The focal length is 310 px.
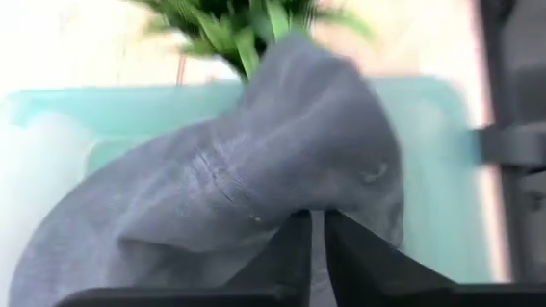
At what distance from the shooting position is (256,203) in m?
0.11

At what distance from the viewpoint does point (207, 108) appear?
0.24 metres

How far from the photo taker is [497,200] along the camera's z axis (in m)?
0.20

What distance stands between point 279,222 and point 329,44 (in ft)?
0.59

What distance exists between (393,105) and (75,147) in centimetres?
24.2

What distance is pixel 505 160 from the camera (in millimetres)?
204

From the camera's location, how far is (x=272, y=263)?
67mm

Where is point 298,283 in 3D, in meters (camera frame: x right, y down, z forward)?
(0.005, 0.025, 0.058)

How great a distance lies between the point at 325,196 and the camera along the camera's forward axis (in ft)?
0.36

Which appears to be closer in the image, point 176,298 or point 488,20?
point 176,298

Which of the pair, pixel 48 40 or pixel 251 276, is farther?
pixel 48 40

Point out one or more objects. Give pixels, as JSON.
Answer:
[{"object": "hat", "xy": [233, 194]}]

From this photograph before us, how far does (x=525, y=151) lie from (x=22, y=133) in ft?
1.22

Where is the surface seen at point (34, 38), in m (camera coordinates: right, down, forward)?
(-0.203, -0.098, 0.272)

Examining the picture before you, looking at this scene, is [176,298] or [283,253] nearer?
[176,298]

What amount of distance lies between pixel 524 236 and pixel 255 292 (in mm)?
236

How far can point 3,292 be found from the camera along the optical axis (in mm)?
219

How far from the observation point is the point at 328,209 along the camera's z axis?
10.5 cm
